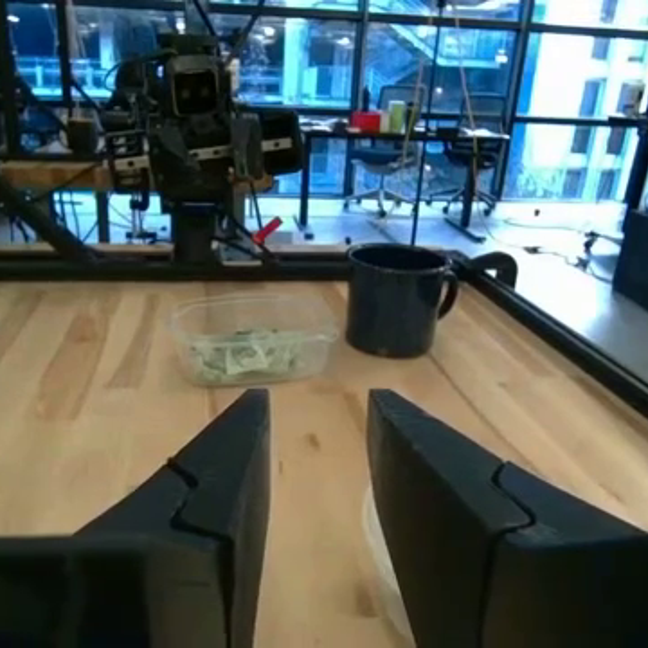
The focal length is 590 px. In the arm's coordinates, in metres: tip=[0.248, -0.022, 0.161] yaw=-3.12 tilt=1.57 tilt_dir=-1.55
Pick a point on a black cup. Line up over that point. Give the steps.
Black cup: pixel (396, 296)
Where the gripper would land: below the picture
Offset right in the picture ≈ 0.098 m
Offset up in the picture ≈ 0.410 m
Picture right, in the arm's axes = (cos(yaw), sin(yaw)) = (cos(-3.12), sin(-3.12)) = (-1.000, -0.022)
Picture up, in the arm's axes = (-sin(yaw), cos(yaw)) = (0.022, -1.000)
Move = offset right × picture right + offset up × picture up = 0.098 × (-1.000, -0.022) + 0.410 × (0.022, -1.000) = (-0.089, -0.412) m
Goal = tip + move = (0.248, -0.022) + (-0.089, -0.412) = (0.159, -0.434) m
Length of the move = √((-0.089)² + (-0.412)²) = 0.422 m
Lined up already (within 0.02 m)? 0.422 ≥ 0.02, so no
